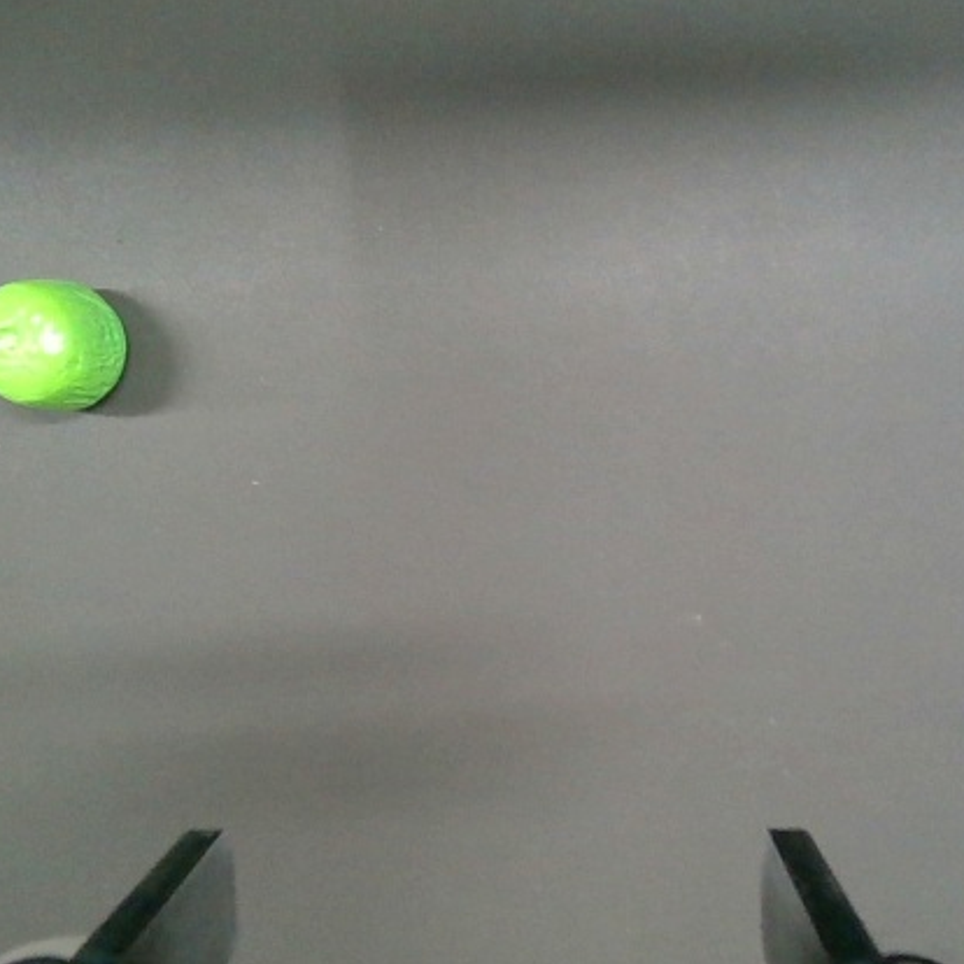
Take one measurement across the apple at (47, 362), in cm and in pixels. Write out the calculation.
Real size: about 7.1 cm
Opposite edges: (47, 280), (47, 408)
Size in pixels = 408 - 280 = 128 px
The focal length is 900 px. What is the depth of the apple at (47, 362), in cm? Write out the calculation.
Depth = focal length * real size / size in pixels = 900 * 7.1 / 128 = 49.9 cm
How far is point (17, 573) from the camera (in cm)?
57.7
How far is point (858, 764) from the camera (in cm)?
60.0
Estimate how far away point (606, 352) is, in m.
0.551
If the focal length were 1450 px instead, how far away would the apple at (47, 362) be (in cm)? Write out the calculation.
Depth = focal length * real size / size in pixels = 1450 * 7.1 / 128 = 80.4 cm
